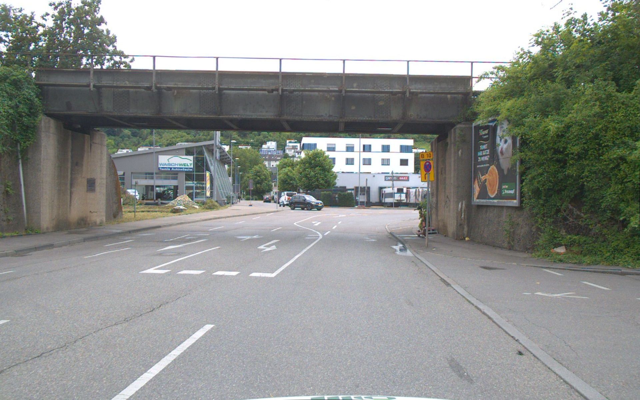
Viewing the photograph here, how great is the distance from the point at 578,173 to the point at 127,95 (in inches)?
656

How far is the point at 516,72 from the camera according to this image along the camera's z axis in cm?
1793

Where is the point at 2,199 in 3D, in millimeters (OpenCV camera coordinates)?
(-11616, 95, 19344)

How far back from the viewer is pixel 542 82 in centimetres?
1680

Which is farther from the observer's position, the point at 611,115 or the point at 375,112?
the point at 375,112

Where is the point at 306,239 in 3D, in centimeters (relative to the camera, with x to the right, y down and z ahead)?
(-75, 161, 2126)

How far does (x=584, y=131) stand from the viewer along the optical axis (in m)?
13.9

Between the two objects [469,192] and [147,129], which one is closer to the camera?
[469,192]

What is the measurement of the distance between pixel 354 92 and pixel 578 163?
30.3 feet

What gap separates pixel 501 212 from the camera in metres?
17.4

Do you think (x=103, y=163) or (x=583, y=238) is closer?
(x=583, y=238)

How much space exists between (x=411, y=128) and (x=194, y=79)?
10142 millimetres

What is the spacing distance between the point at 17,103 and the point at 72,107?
1.99 metres

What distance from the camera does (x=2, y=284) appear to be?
9936 millimetres

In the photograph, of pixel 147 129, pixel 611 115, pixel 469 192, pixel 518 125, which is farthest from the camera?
pixel 147 129

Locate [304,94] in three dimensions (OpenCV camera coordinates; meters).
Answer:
(-0.83, -3.89, 21.42)

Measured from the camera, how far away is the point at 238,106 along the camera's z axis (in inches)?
846

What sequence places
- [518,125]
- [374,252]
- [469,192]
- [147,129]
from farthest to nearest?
[147,129] → [469,192] → [374,252] → [518,125]

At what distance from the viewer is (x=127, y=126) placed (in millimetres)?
24570

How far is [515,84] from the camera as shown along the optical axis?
17038mm

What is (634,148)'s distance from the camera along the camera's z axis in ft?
43.0

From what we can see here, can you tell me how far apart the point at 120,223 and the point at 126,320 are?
76.5 feet

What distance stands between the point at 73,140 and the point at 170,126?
433 centimetres
